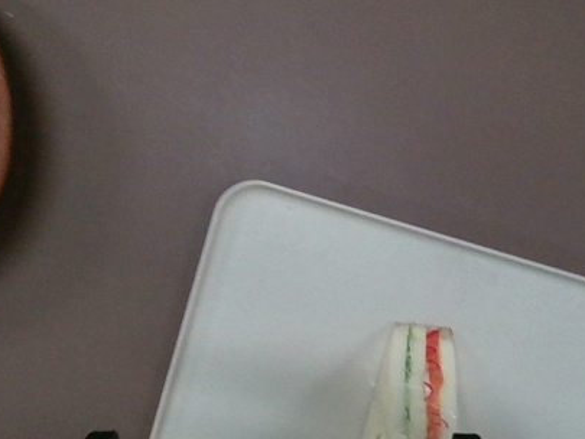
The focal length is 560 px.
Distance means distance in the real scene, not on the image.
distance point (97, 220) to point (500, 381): 0.35 meters.
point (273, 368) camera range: 0.45 meters.
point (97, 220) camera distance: 0.47 meters.
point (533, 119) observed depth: 0.45 meters.
